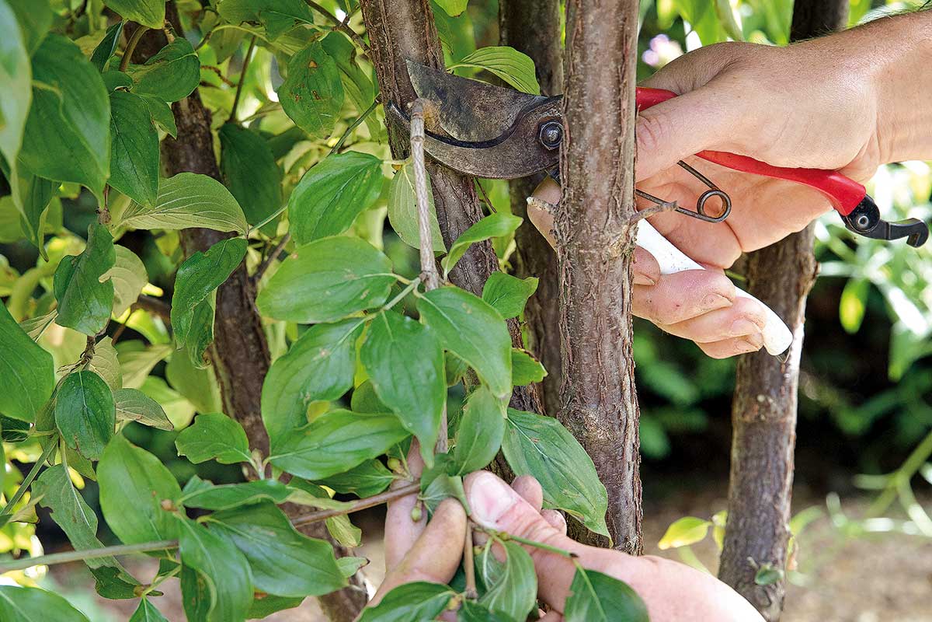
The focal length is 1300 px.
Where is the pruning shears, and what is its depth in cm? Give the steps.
Position in the image: (539, 135)
Opposite edges: (390, 106), (923, 243)
Span in the image = sqrt((923 - 390)^2 + (243 - 106)^2) = 550 px
Actual span ≈ 20.6 cm
Depth = focal length * actual span / span in the image = 1300 * 20.6 / 550 = 48.7 cm
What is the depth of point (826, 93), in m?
0.537
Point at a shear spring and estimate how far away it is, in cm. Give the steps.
Position in the image: (700, 199)
Opposite edges: (634, 188), (731, 204)
Span in the image = sqrt((731 - 634)^2 + (204 - 188)^2) = 98 px
Actual span ≈ 4.2 cm
Depth = focal length * actual span / span in the image = 1300 * 4.2 / 98 = 55.7 cm
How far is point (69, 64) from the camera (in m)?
0.354
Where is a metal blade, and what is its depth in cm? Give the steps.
Position in the image: (469, 103)
Opposite edges: (411, 83), (516, 118)
Span in the image = sqrt((516 - 411)^2 + (118 - 83)^2) = 111 px
Actual span ≈ 4.0 cm
Depth = focal length * actual span / span in the image = 1300 * 4.0 / 111 = 46.8 cm
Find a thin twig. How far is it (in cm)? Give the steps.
Position in the image: (425, 228)
Opposite edges: (414, 102), (444, 452)
Span in the image = sqrt((444 - 414)^2 + (452 - 102)^2) = 351 px
Actual span ≈ 10.9 cm
Depth = focal length * actual span / span in the image = 1300 * 10.9 / 351 = 40.4 cm
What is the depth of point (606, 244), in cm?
42.3
